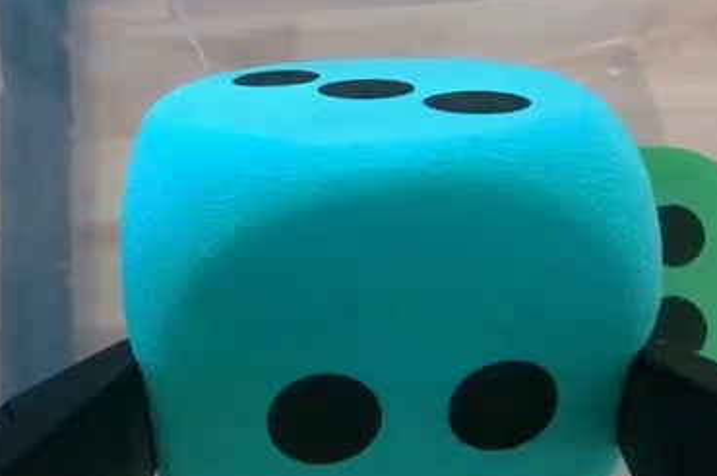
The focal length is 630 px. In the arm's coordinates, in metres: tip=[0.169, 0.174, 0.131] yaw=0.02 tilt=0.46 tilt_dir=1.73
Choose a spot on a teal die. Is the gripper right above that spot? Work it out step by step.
Teal die: pixel (384, 312)
Where the gripper would land: (391, 348)
Error right in the picture ≈ -0.001 m
Error up in the picture ≈ 0.006 m
Picture right, in the arm's axes = (cos(yaw), sin(yaw)) = (cos(0.02), sin(0.02)) = (1.000, 0.020)
Picture up, in the arm's axes = (-sin(yaw), cos(yaw)) = (-0.020, 1.000)
Move = error right * picture right + error up * picture up = -0.001 * (1.000, 0.020) + 0.006 * (-0.020, 1.000) = (-0.001, 0.006) m
Goal = tip + move = (0.169, 0.174) + (-0.001, 0.006) = (0.168, 0.180) m
Distance to move = sqrt((-0.001)^2 + 0.006^2) = 0.006 m
Lined up (within 0.02 m)? 0.006 < 0.02, so yes
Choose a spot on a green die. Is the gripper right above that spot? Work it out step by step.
Green die: pixel (706, 264)
Where the gripper would land: (391, 348)
Error right in the picture ≈ 0.086 m
Error up in the picture ≈ 0.018 m
Picture right, in the arm's axes = (cos(yaw), sin(yaw)) = (cos(0.02), sin(0.02)) = (1.000, 0.020)
Picture up, in the arm's axes = (-sin(yaw), cos(yaw)) = (-0.020, 1.000)
Move = error right * picture right + error up * picture up = 0.086 * (1.000, 0.020) + 0.018 * (-0.020, 1.000) = (0.086, 0.020) m
Goal = tip + move = (0.169, 0.174) + (0.086, 0.020) = (0.255, 0.194) m
Distance to move = sqrt(0.086^2 + 0.020^2) = 0.088 m
Lined up (within 0.02 m)? 0.088 >= 0.02, so no
